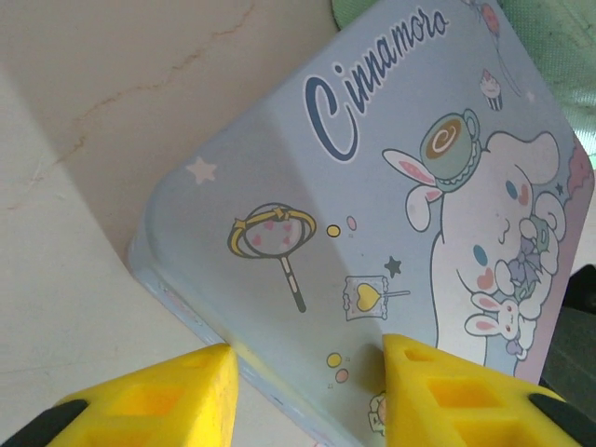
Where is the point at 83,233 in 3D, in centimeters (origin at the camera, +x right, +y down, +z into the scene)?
(-7.5, 0.4, 12.7)

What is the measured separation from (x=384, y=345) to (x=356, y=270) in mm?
19

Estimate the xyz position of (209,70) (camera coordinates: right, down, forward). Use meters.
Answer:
(-0.039, -0.067, 0.161)

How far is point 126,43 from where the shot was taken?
0.475 ft

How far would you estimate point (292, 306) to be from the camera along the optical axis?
3.19 inches

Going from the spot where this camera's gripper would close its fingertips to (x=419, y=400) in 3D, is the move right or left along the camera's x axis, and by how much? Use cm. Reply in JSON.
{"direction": "right", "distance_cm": 1.9}

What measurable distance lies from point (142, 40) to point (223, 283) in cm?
12.3

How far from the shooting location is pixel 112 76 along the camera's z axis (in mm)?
140

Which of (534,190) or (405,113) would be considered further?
(534,190)

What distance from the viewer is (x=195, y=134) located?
0.501 feet

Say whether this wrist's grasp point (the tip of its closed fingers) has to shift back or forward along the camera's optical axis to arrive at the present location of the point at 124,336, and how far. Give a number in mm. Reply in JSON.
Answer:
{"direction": "forward", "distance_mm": 34}

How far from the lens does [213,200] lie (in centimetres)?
7.7

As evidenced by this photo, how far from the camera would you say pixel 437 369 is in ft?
0.240

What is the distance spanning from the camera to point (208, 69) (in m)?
0.161

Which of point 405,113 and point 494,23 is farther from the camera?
point 494,23

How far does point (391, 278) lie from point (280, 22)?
0.497 feet

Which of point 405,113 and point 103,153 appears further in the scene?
point 103,153

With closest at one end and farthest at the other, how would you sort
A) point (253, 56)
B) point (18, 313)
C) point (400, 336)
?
point (400, 336), point (18, 313), point (253, 56)

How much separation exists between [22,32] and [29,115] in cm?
3.0

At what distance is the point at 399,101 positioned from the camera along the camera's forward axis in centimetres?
10.9

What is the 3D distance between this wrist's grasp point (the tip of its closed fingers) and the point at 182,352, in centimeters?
6.4

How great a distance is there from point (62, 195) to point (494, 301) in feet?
0.485

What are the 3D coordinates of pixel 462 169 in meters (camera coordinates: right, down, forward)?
(0.053, -0.018, 0.119)

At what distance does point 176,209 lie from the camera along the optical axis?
0.243 ft

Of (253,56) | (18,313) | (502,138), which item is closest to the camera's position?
(18,313)

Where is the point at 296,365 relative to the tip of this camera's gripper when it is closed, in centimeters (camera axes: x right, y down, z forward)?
(-0.2, -0.4, -1.3)
